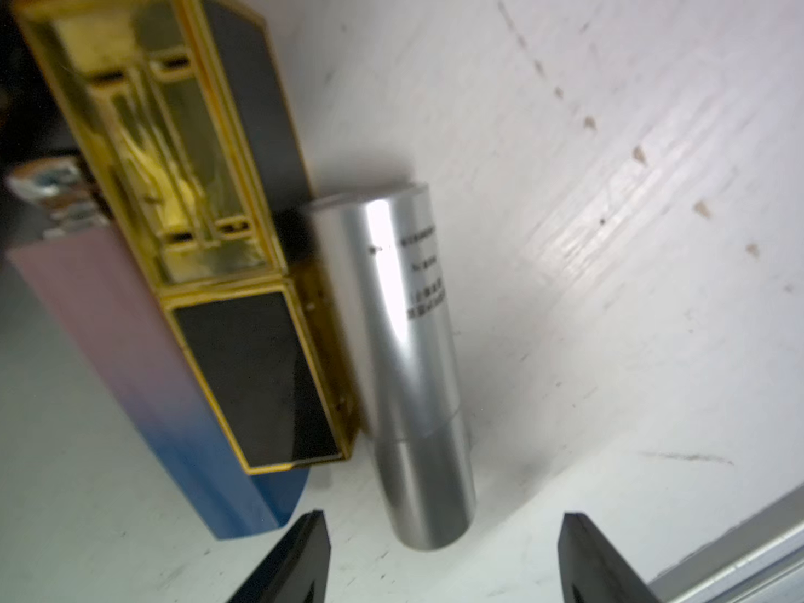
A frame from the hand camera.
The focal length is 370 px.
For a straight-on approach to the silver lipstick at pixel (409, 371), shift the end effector 0.9 cm to the left and 5.0 cm up.
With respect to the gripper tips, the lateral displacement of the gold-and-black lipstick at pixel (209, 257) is 4.0 cm to the left.
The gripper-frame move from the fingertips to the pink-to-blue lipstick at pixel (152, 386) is 5.7 cm to the left, 4.7 cm up and 0.5 cm back.
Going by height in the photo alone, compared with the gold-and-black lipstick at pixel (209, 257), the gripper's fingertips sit lower.
